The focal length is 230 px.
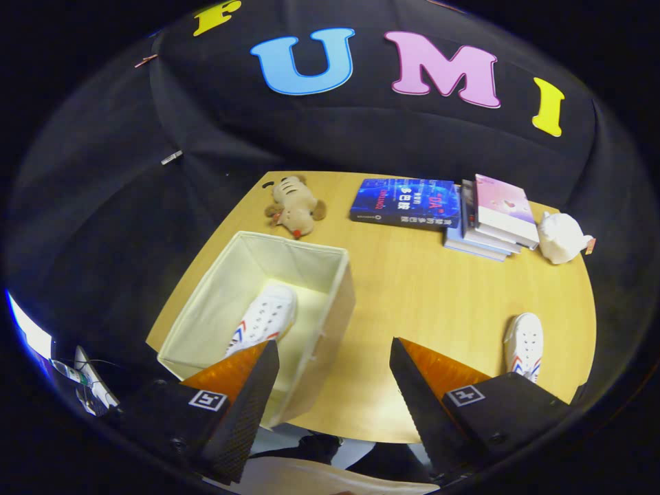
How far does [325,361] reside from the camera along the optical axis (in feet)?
0.93

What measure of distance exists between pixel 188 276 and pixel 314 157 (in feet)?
2.12

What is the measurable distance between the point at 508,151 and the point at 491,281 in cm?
54.9

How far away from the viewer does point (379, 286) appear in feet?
1.43

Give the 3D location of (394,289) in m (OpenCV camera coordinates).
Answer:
(0.129, 0.094, 0.427)

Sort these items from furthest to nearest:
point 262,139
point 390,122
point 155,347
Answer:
point 262,139, point 390,122, point 155,347

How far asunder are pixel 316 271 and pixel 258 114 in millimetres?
738

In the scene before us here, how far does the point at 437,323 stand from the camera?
359mm

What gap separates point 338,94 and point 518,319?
82.6 cm

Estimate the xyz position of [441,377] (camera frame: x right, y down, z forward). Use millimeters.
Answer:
(54, 73, 83)

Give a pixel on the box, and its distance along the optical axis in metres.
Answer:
(315,335), 0.222 metres

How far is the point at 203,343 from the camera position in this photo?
0.29 m

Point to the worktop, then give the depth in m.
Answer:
(425,302), 0.394 m

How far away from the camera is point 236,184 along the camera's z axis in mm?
1003

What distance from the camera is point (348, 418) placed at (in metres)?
0.26

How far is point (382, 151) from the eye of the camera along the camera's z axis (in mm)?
698

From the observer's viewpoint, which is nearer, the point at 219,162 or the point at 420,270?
the point at 420,270

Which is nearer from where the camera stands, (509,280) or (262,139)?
(509,280)

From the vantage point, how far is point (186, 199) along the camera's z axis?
881 mm
